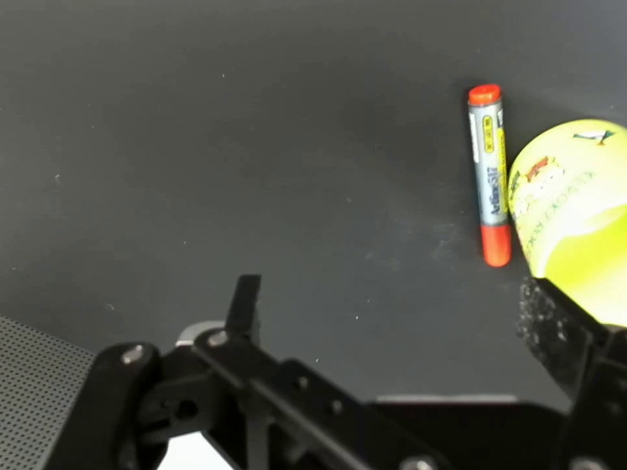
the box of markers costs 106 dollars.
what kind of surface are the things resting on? a flat, dark surface
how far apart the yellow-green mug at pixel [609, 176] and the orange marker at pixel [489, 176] About 7.7cm
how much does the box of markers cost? the box of markers costs 106 dollars.
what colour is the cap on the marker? red-orange
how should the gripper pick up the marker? grip it gently around the middle of its barrel and lift it straight up.
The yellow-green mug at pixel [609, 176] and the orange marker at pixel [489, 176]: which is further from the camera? The orange marker
